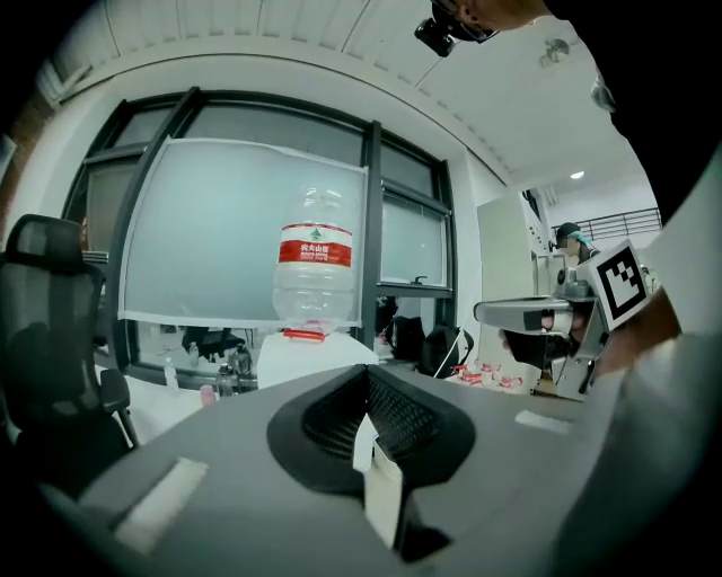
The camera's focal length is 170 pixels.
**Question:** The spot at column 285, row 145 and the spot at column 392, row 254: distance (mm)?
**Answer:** About 1169 mm.

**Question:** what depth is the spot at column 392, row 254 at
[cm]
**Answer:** Looks like 126.8 cm.

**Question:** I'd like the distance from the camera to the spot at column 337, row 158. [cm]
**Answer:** About 119.0 cm.

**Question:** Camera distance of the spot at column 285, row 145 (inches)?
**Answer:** 39.4 in.

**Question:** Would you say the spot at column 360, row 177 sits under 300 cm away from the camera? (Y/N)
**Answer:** Y

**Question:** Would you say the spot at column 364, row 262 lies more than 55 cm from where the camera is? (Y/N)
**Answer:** Y

